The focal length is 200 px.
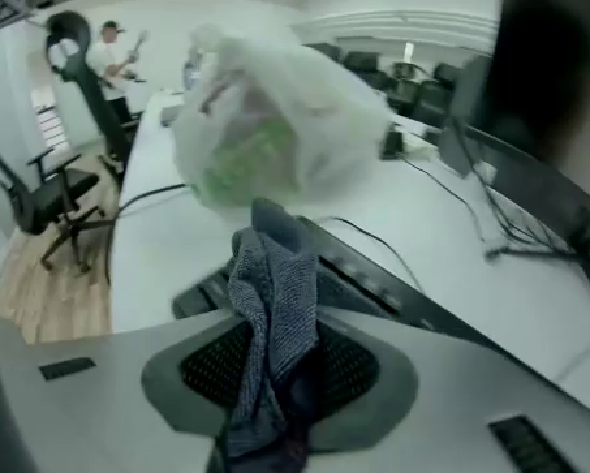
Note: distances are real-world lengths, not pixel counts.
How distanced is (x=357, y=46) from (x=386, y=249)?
4.495 metres

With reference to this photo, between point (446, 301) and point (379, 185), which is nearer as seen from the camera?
point (446, 301)

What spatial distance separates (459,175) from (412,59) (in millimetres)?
3607

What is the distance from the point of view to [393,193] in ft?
0.883

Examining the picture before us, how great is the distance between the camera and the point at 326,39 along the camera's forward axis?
2.914 m

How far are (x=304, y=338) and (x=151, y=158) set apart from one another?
0.415 meters

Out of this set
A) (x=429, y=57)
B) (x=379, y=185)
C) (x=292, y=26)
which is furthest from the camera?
(x=292, y=26)

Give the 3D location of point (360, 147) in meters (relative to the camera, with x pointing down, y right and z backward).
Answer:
(-0.111, 0.085, -0.229)

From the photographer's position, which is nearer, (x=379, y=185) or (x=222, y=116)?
(x=222, y=116)

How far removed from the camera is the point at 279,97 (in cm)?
14.9

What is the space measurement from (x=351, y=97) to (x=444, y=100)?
4.611ft

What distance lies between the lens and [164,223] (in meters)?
0.195

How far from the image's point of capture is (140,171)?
0.277 m

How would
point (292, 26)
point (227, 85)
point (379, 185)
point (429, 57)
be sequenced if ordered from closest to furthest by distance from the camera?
1. point (227, 85)
2. point (379, 185)
3. point (429, 57)
4. point (292, 26)

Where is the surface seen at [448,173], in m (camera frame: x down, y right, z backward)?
(-0.119, 0.321, -0.337)

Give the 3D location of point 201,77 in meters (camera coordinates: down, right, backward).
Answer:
(-0.175, -0.105, -0.162)

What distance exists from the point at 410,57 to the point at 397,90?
4.739 feet

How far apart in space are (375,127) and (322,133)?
10.0cm

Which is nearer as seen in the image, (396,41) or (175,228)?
(175,228)

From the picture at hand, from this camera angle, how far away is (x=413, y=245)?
199 mm

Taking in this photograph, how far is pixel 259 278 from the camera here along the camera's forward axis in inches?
4.13

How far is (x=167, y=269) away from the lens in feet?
0.514

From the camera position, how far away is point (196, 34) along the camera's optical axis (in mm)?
127
